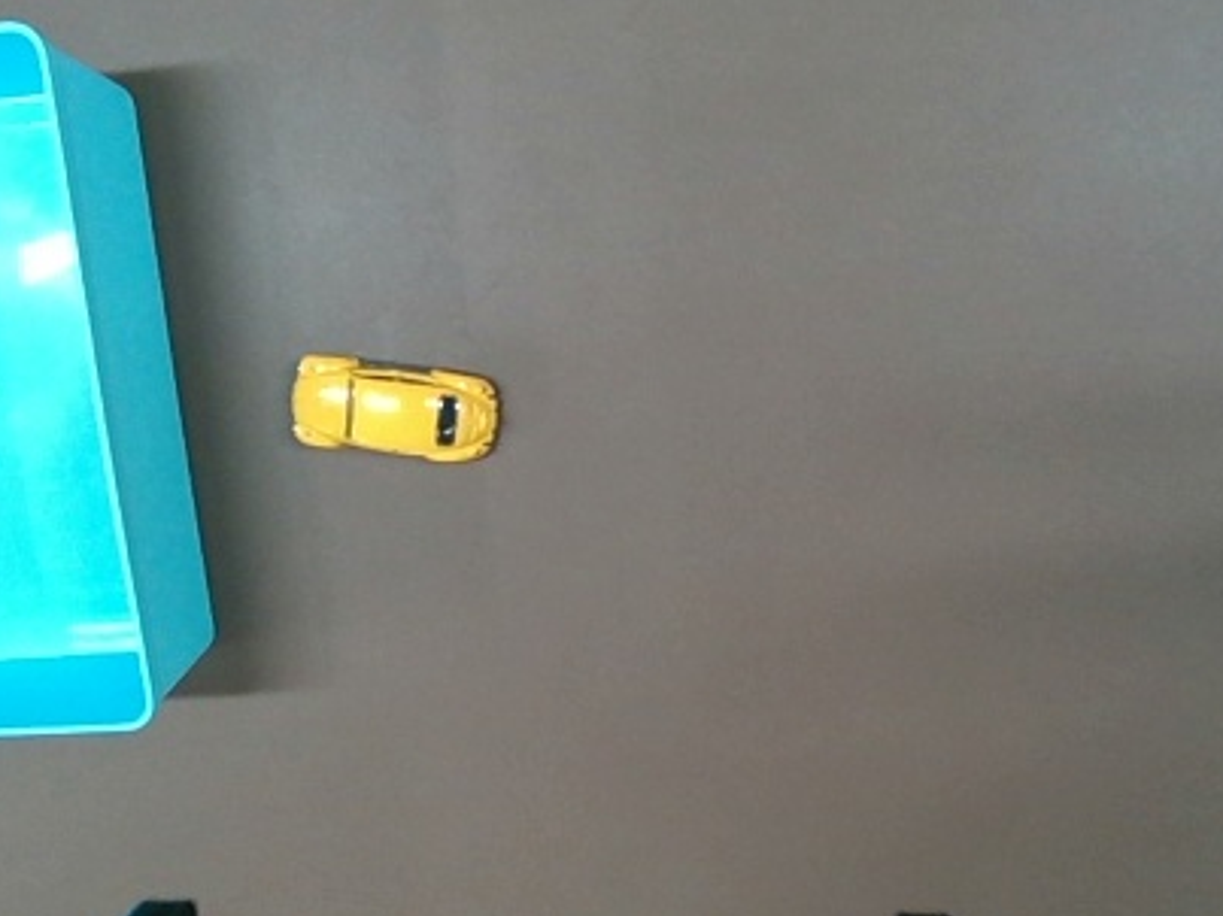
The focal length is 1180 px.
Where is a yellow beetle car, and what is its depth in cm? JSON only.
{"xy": [347, 401], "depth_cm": 59.6}
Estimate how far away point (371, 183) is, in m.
0.599
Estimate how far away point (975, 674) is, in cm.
63.1
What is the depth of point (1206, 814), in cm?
64.0
